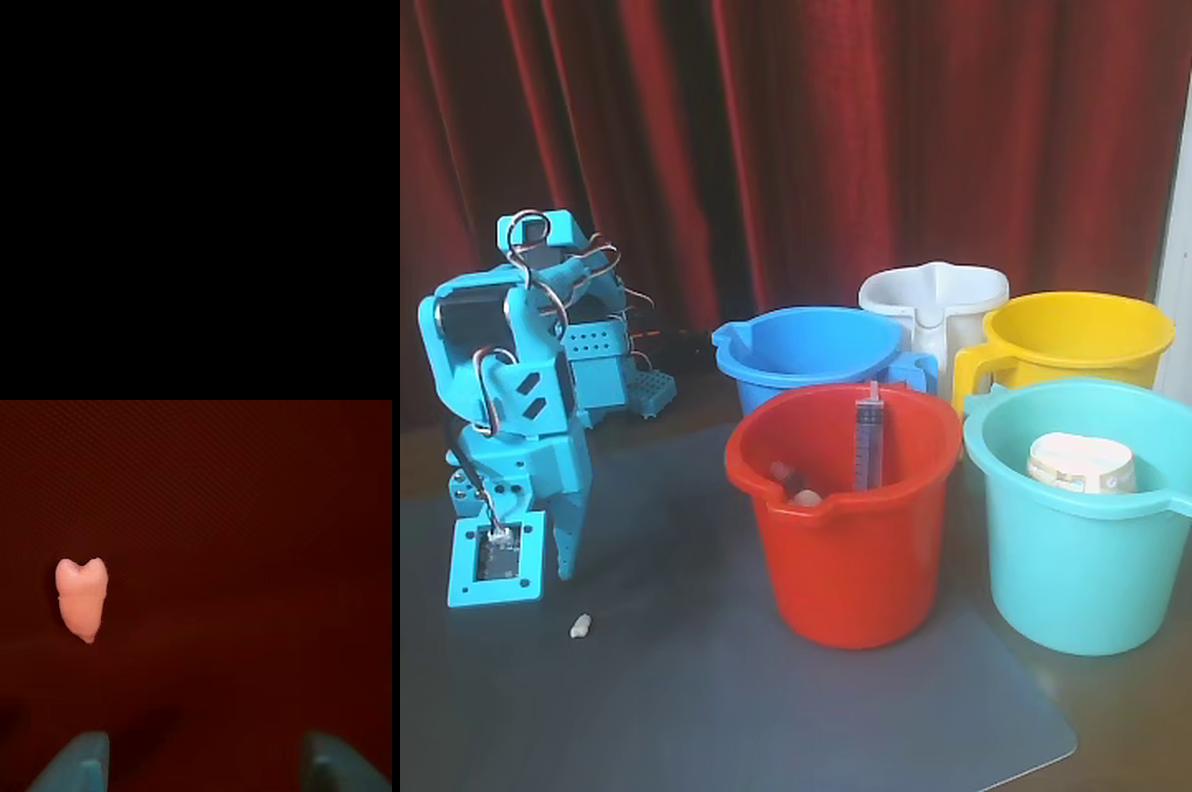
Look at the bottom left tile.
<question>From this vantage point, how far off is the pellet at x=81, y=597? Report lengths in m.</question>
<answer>0.167 meters</answer>
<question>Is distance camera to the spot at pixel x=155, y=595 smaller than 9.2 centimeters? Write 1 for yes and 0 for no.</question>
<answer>0</answer>
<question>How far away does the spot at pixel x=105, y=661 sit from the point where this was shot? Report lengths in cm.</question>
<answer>18.7 centimeters</answer>
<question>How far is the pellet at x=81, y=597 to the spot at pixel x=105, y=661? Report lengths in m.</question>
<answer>0.027 meters</answer>
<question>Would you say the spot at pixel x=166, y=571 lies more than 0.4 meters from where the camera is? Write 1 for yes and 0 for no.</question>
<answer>0</answer>
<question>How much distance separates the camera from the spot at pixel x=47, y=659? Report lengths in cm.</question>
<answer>18.3 centimeters</answer>
